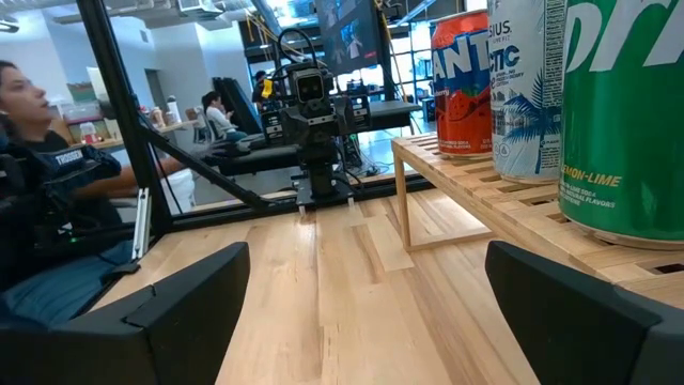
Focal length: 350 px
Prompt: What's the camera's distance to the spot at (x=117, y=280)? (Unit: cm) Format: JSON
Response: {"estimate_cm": 57.4}

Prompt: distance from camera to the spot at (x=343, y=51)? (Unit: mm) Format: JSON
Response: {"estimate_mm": 1327}

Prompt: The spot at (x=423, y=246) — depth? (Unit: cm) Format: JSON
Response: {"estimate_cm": 51.8}

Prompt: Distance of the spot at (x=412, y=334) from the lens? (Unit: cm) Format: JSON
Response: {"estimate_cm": 35.3}

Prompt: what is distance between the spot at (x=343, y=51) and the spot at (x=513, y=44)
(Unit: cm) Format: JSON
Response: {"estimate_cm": 121.1}

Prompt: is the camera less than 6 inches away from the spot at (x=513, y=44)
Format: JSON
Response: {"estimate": false}

